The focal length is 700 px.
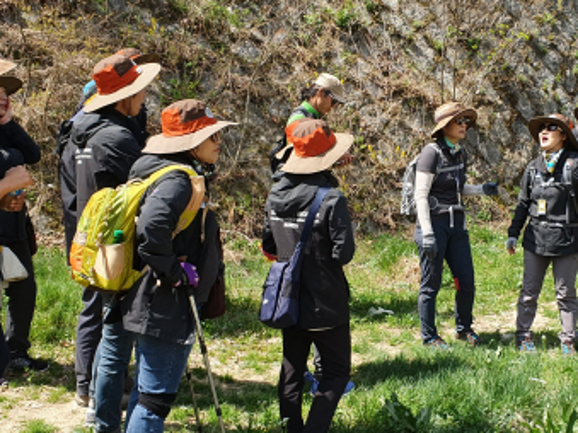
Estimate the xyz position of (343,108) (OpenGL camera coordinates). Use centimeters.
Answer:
(80, 155, -1013)

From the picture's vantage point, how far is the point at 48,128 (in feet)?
29.2

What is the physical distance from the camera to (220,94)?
9.71 metres

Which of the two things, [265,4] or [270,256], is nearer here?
[270,256]

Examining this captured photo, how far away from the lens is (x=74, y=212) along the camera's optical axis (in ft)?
16.8

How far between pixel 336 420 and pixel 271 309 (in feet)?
3.52

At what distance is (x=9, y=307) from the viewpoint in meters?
5.60

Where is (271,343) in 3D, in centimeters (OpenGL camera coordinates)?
(-14, -114, -639)

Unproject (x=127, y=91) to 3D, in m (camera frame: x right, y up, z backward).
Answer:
(-0.98, 0.77, -4.53)

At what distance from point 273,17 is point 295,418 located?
288 inches

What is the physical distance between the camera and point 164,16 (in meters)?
9.89

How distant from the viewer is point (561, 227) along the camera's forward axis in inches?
217

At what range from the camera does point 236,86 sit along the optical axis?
9.78 meters

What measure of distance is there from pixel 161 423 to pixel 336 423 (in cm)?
127

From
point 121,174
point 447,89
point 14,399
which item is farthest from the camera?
point 447,89

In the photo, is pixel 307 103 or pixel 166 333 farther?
pixel 307 103

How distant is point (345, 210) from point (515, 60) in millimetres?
8463

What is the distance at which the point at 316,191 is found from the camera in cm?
397

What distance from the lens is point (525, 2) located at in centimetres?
1167

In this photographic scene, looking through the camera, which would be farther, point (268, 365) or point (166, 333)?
point (268, 365)

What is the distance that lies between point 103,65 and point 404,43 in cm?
698

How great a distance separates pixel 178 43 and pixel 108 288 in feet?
21.7

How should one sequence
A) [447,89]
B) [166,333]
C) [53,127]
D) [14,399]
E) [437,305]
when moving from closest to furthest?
[166,333] < [14,399] < [437,305] < [53,127] < [447,89]
